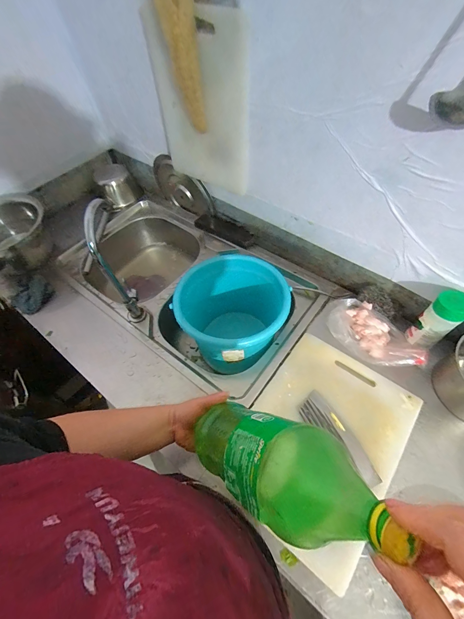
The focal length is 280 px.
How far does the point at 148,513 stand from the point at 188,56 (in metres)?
0.709

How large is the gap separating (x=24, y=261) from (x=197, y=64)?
0.722 m

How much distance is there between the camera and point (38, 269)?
34.80 inches

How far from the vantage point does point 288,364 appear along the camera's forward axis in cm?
65.5

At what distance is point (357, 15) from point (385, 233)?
0.362 metres

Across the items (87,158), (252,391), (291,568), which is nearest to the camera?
(291,568)

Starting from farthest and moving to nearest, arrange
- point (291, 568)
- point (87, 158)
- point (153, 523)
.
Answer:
point (87, 158)
point (291, 568)
point (153, 523)

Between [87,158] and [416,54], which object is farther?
[87,158]

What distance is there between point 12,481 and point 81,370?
1.912 feet

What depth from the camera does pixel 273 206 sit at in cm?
75.1

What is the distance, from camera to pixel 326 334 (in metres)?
0.670

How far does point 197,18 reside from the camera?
0.475m

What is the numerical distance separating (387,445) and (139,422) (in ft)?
1.539

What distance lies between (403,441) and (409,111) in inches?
22.72

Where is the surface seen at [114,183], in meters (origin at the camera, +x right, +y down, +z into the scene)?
(-0.423, -0.455, 1.004)

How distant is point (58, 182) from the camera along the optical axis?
960 mm

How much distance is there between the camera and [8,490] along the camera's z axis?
0.161 meters

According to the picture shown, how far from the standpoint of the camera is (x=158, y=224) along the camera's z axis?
106.4 centimetres

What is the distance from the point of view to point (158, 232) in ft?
3.594

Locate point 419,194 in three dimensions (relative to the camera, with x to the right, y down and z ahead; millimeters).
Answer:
(337, -206, 500)

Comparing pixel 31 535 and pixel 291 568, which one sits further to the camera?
pixel 291 568

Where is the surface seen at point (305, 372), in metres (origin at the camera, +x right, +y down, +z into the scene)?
(0.168, 0.144, 0.640)
